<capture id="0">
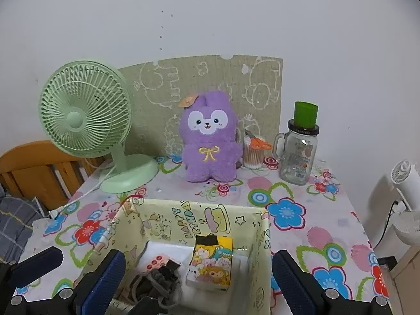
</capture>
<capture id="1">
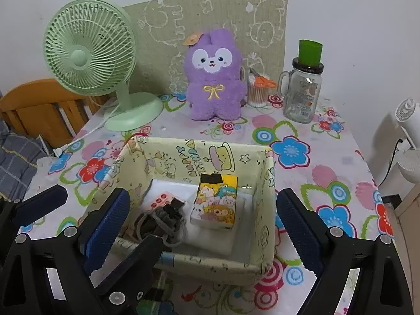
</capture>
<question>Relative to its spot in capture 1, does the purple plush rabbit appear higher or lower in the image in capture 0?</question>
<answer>lower</answer>
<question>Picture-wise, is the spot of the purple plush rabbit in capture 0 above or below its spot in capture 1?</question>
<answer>below</answer>
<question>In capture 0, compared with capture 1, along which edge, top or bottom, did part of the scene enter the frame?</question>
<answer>top</answer>
